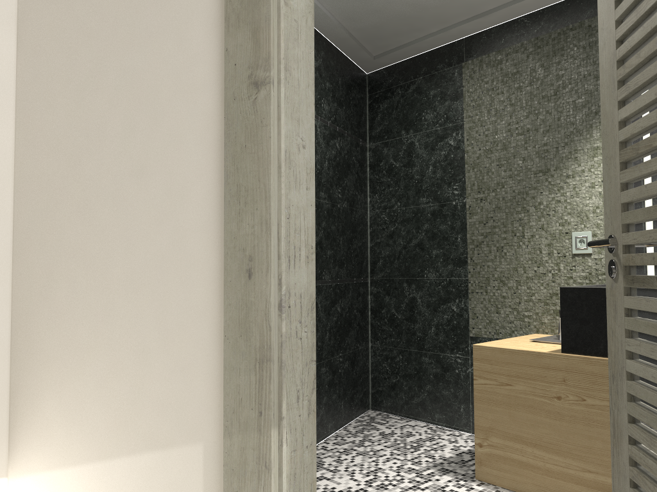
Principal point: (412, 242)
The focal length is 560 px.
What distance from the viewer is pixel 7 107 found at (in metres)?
1.76

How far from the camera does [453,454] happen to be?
136 inches

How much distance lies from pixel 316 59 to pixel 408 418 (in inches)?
107

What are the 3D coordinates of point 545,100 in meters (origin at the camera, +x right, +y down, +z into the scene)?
(0.84, -0.89, 3.53)

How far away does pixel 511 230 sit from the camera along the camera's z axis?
3686mm

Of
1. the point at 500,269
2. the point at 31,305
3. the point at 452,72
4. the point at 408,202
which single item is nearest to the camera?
the point at 31,305

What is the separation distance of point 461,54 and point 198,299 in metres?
3.15

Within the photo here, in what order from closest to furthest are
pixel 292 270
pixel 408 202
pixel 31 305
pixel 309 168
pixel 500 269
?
pixel 292 270 → pixel 309 168 → pixel 31 305 → pixel 500 269 → pixel 408 202

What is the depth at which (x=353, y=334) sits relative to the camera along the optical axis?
14.2ft

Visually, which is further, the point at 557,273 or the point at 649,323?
the point at 557,273

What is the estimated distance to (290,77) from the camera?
4.28 ft

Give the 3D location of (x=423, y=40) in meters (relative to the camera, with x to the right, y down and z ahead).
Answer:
(0.08, -1.46, 4.06)

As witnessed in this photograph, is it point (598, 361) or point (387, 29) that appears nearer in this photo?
point (598, 361)

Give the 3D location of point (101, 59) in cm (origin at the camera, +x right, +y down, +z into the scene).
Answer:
(-88, -52, 159)

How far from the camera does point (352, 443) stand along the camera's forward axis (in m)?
3.70

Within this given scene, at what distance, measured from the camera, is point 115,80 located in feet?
5.12

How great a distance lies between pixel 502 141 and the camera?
12.3ft

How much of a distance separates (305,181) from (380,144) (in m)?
3.32

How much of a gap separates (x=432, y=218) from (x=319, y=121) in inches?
42.3

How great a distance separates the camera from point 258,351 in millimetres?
1271

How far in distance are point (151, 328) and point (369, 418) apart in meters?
3.11

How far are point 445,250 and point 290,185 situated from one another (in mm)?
2844

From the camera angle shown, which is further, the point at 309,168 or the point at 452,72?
the point at 452,72
